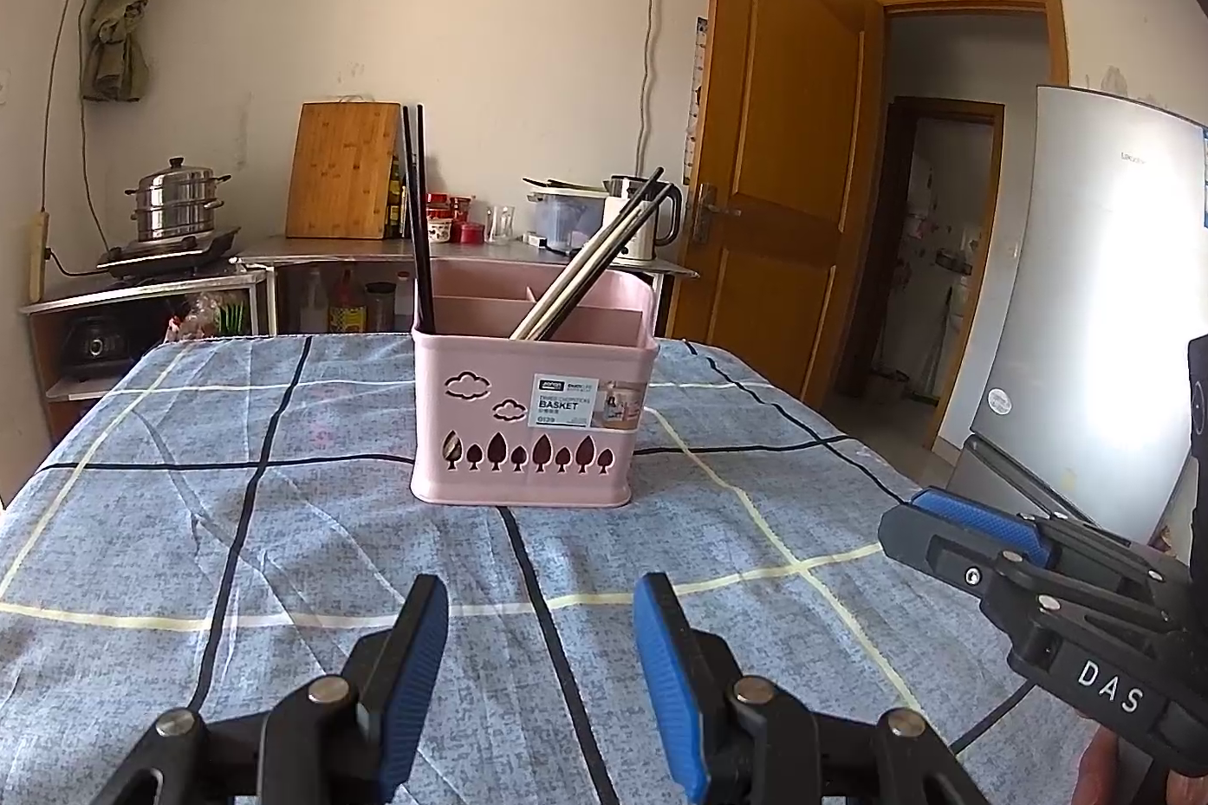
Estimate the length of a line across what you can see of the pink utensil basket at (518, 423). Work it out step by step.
Real span: about 13.6 cm
Edges: (416, 380), (646, 385)
Apparent span = sqrt((646 - 416)^2 + (385 - 380)^2) = 230 px
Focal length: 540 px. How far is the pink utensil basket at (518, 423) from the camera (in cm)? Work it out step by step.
Depth = focal length * real span / apparent span = 540 * 13.6 / 230 = 31.9 cm
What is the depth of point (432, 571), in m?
0.271
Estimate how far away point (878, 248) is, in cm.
260.8
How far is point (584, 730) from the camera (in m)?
0.195
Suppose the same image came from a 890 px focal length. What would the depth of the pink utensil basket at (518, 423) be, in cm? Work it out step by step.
Depth = focal length * real span / apparent span = 890 * 13.6 / 230 = 52.6 cm
